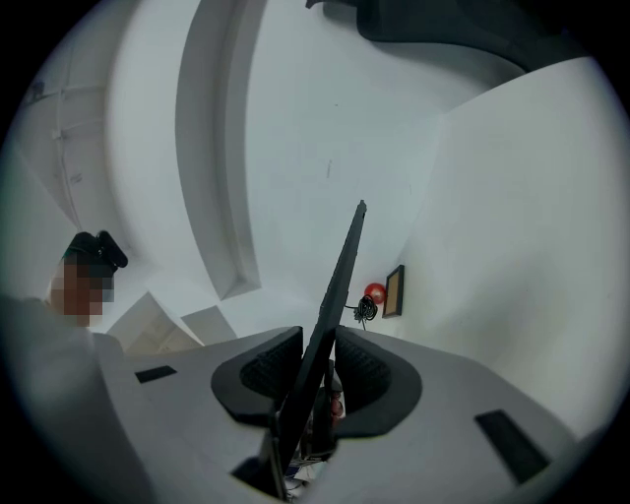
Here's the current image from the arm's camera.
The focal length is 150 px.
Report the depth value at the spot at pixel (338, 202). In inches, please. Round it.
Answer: The spot at pixel (338, 202) sits 18 in from the camera.
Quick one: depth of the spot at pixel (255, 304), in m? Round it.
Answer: The distance between the lens and the spot at pixel (255, 304) is 0.72 m.
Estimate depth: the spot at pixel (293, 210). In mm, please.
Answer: Looking through the camera, the spot at pixel (293, 210) is about 502 mm away.
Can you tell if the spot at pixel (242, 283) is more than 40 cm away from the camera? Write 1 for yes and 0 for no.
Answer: 1
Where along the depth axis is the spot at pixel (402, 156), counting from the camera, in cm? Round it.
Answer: Seen from the camera, the spot at pixel (402, 156) lies at a depth of 33 cm.
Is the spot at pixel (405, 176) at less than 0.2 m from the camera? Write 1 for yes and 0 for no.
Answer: 0
